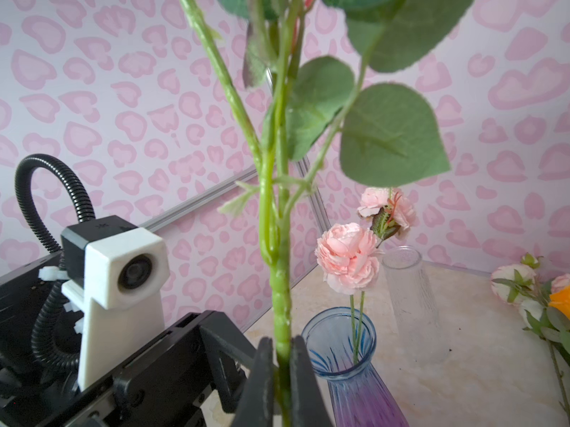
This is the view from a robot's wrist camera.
How far into the scene is pixel 424,221, counting from the camera, in cm?
Answer: 66.4
So how far away from us is pixel 109,86 in this picture, in cm?
Answer: 58.7
From this vantage point, how far off is pixel 160,118, in cm?
Answer: 65.4
Is pixel 35,124 in front of pixel 511,81, as seen from the camera?
Answer: no
